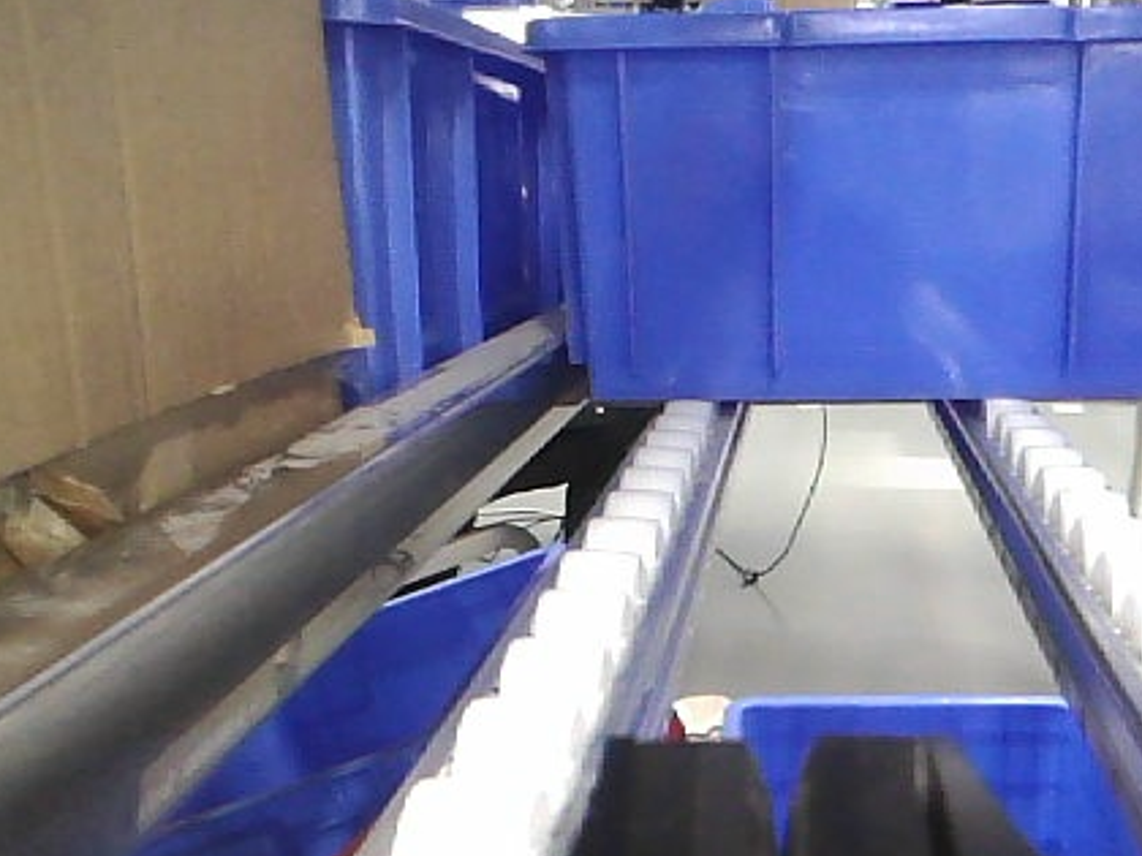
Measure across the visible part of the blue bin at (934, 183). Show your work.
Actual size ≈ 17.5 cm
Opposite edges: (932, 10), (938, 396)
Size in the image = √((938 − 932)² + (396 − 10)²) = 386 px
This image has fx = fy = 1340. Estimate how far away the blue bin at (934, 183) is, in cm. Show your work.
Distance from the camera = focal length × actual size ÷ size in the image = 1340 × 17.5 ÷ 386 = 60.8 cm
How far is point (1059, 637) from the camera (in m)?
0.402
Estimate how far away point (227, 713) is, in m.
0.351
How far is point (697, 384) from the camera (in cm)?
65.8
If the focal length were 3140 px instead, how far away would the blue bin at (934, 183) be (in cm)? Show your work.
Distance from the camera = focal length × actual size ÷ size in the image = 3140 × 17.5 ÷ 386 = 142.4 cm
